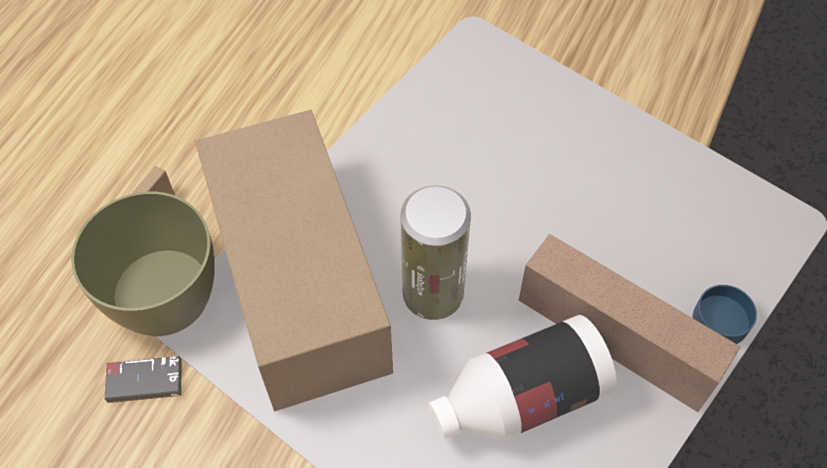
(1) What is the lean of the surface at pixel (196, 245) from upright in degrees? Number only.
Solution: 14
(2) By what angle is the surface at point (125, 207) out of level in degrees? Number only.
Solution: 88
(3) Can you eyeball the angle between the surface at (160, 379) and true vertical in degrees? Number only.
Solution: 90
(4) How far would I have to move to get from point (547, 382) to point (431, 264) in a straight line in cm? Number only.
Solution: 12.4
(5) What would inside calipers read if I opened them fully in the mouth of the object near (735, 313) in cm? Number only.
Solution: 4.5
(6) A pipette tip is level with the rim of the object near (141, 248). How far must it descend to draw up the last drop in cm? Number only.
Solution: 7.2
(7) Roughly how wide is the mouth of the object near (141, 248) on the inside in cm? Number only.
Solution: 10.5
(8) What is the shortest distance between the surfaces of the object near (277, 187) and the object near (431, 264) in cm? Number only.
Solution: 2.9
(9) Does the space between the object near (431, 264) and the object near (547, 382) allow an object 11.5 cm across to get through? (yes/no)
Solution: no
